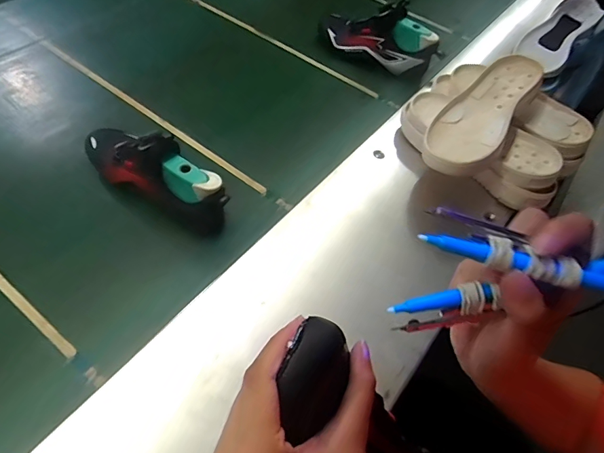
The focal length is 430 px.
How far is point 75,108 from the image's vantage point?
0.696 m

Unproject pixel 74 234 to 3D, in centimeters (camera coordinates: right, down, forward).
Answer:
(-29.0, 1.1, 54.9)

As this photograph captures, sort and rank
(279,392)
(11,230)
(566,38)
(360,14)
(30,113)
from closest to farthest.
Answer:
(279,392) < (11,230) < (30,113) < (566,38) < (360,14)

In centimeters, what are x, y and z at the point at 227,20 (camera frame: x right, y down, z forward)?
(-15.0, -41.4, 86.0)

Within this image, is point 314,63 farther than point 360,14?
No

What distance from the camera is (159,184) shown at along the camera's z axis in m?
0.529

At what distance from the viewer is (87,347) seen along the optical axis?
0.467 m

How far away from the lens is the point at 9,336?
486mm

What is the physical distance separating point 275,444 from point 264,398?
0.021 m

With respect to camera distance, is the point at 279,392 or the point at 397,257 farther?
the point at 397,257

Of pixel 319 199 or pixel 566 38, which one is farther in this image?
pixel 566 38

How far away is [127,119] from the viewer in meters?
0.681

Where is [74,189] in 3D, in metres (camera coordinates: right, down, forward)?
(-0.317, -0.052, 0.598)

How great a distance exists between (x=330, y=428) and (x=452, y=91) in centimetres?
62.7

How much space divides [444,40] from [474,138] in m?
0.461

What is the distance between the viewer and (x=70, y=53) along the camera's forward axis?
759mm

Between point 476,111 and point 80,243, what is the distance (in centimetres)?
55.8

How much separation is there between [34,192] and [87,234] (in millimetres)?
121

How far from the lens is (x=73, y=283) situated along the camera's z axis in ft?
1.678

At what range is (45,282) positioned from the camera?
510 mm

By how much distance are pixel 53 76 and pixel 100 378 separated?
1.766ft

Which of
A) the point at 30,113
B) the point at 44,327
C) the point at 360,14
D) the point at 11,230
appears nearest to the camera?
the point at 44,327

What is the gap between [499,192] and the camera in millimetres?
592
